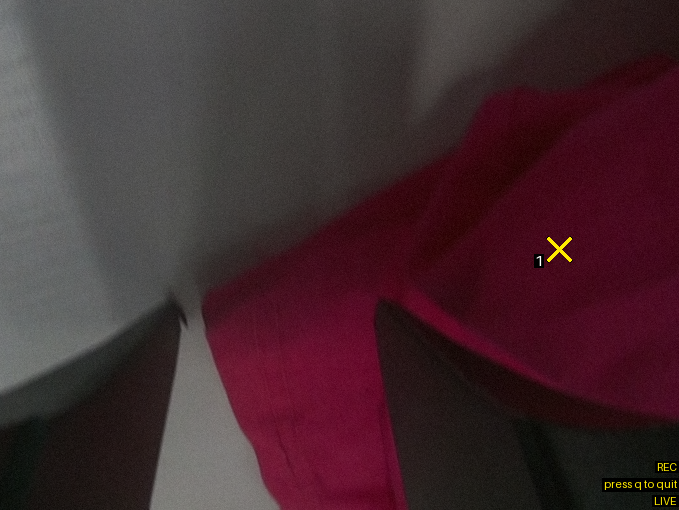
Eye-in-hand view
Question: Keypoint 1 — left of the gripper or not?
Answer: no

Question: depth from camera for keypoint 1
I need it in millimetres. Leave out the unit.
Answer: 108

